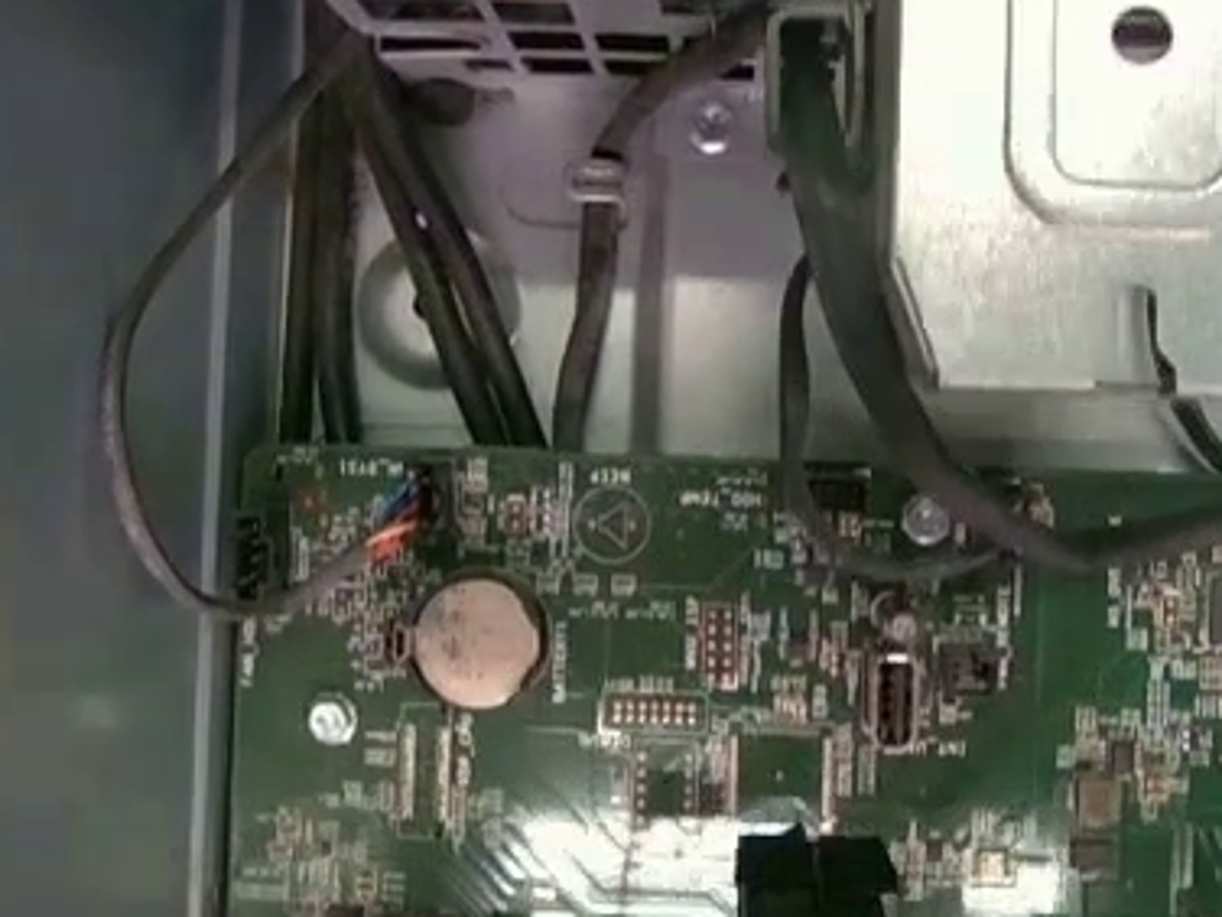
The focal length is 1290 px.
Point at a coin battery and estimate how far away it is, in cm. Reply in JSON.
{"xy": [476, 635], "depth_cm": 20.3}
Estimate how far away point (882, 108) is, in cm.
13.5
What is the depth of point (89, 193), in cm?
16.1
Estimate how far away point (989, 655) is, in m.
0.21
